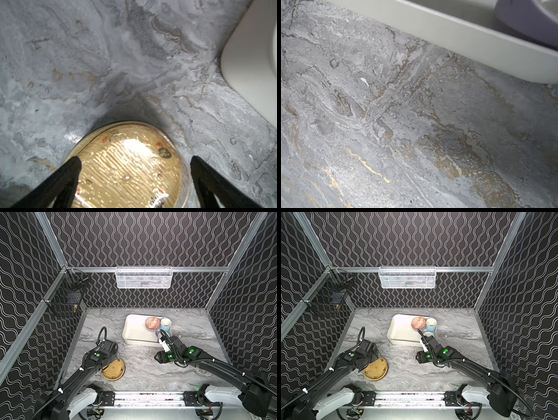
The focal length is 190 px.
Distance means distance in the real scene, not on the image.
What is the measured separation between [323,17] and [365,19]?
6.5cm

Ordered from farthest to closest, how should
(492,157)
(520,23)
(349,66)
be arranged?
(349,66), (492,157), (520,23)

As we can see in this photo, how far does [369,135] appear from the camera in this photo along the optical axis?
0.213 m

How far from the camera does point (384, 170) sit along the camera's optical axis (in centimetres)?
20.6

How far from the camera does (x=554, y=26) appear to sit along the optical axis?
0.401 ft

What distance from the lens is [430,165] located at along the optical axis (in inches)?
7.97

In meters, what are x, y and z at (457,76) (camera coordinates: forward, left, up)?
(0.211, -0.034, 0.025)

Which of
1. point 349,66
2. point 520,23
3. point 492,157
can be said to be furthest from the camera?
point 349,66

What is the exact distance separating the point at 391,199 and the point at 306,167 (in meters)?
0.121

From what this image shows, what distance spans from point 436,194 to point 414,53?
14.2cm

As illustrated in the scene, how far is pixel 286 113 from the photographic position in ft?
0.753

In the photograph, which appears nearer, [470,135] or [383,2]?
[383,2]

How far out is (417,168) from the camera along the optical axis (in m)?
0.203

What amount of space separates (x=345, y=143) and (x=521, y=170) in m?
0.178

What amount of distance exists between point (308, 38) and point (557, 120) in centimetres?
28.4

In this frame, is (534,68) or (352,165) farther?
(352,165)

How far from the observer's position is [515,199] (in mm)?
193

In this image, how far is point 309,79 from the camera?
0.231 metres

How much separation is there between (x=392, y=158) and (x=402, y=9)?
137mm

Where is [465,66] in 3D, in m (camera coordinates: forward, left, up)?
(0.212, -0.042, 0.033)

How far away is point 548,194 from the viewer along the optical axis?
191 millimetres

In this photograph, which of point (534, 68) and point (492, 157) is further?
point (492, 157)

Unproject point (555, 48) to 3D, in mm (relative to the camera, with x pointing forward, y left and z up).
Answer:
(136, -72, 28)
